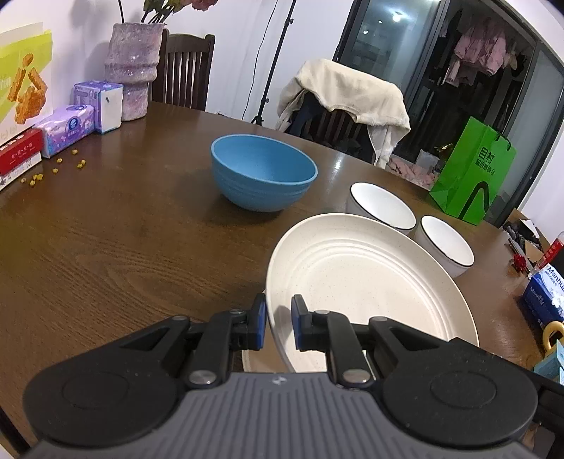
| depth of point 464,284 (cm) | 39 |
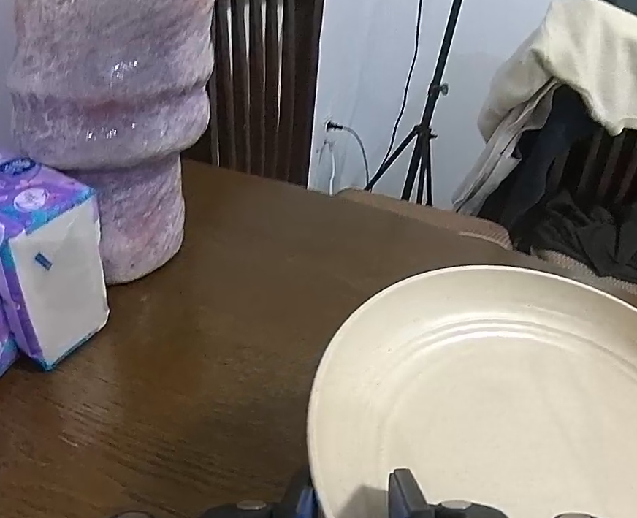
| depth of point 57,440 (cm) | 26 |
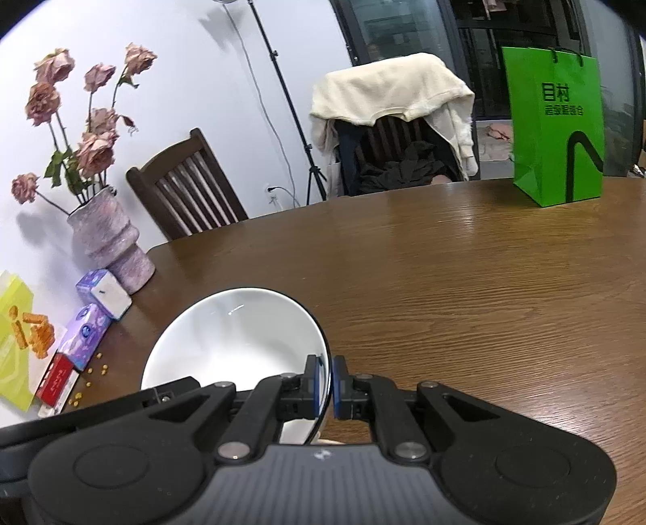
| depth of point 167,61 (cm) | 80 |
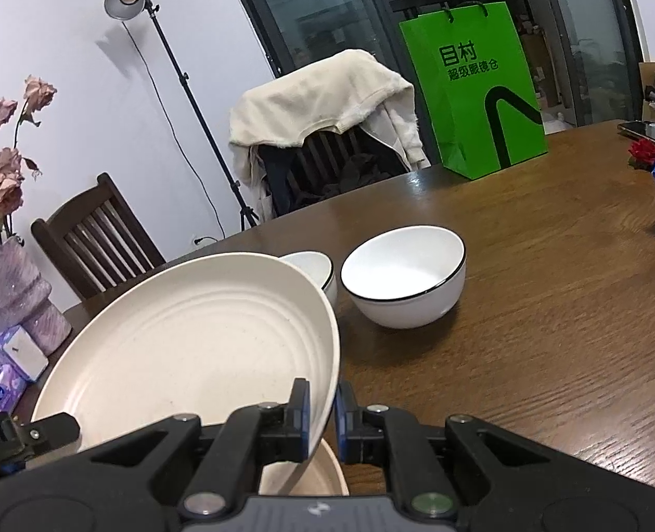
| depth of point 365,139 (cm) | 135 |
